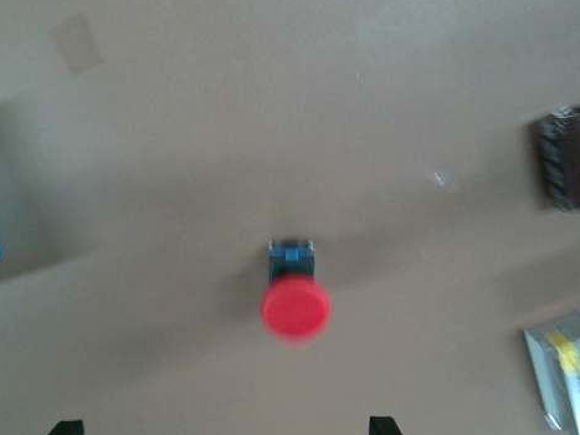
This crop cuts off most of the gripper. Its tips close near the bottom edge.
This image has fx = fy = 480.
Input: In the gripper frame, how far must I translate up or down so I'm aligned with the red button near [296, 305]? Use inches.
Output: 0.8 in up
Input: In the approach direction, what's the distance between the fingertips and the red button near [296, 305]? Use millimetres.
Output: 108 mm
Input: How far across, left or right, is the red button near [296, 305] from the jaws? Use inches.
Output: 1.2 in right
